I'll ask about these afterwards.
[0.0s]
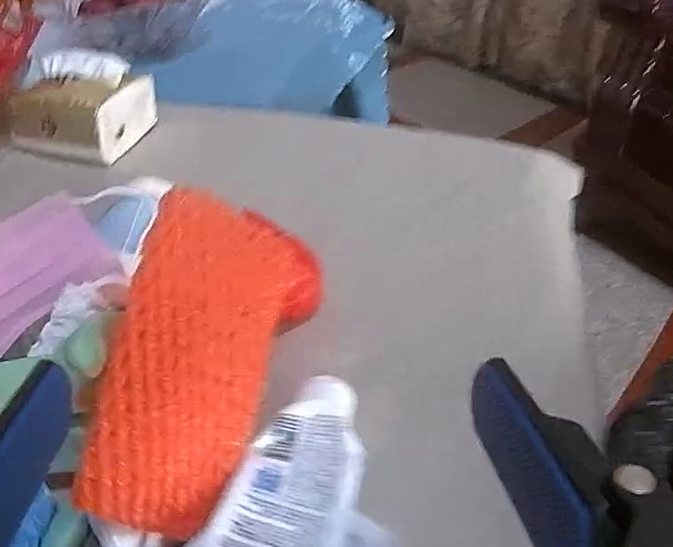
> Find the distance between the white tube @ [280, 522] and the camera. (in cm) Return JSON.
{"result_cm": 18.0}
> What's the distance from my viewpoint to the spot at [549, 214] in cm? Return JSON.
{"result_cm": 40.8}
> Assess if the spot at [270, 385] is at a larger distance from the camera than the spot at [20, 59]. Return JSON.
{"result": false}
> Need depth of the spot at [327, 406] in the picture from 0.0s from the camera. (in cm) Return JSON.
{"result_cm": 23.3}
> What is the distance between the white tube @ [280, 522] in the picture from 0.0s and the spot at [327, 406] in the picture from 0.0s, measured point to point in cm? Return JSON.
{"result_cm": 6.3}
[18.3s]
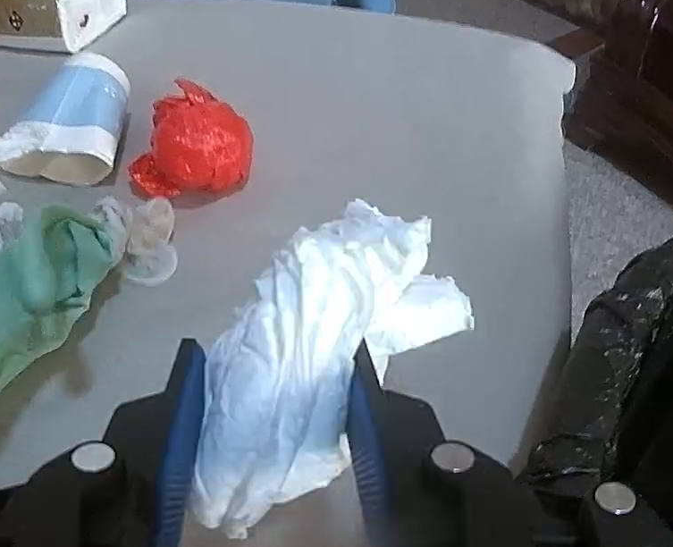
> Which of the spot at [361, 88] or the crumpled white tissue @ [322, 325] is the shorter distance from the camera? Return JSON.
{"result": "crumpled white tissue @ [322, 325]"}
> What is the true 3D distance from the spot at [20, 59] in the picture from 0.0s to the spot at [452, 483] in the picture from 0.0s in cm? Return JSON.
{"result_cm": 51.0}
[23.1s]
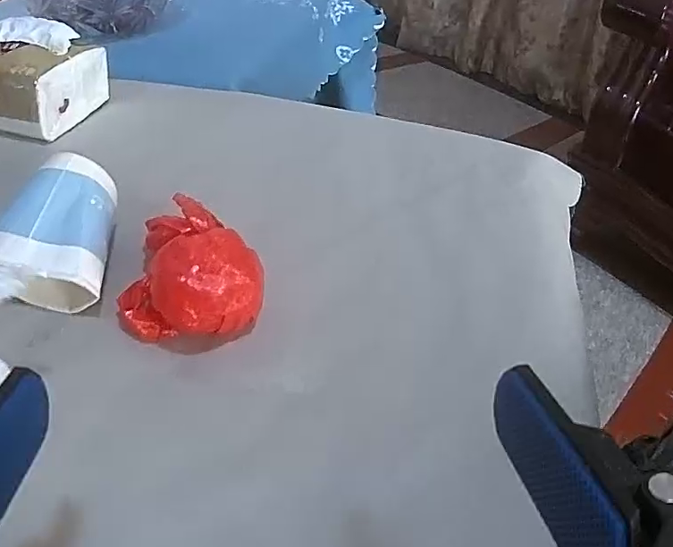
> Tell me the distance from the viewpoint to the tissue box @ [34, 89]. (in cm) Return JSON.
{"result_cm": 34.1}
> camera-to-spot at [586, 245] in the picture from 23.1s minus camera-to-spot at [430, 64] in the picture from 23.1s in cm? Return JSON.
{"result_cm": -90.6}
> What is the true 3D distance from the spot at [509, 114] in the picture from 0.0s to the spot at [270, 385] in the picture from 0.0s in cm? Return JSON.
{"result_cm": 172.5}
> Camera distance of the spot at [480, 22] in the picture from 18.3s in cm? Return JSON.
{"result_cm": 164.2}
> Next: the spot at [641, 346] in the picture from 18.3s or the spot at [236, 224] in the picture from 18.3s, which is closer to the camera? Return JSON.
{"result": "spot at [641, 346] in the picture from 18.3s"}
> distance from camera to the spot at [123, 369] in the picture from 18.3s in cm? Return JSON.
{"result_cm": 20.9}
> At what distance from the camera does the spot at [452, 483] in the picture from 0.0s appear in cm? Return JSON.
{"result_cm": 23.6}
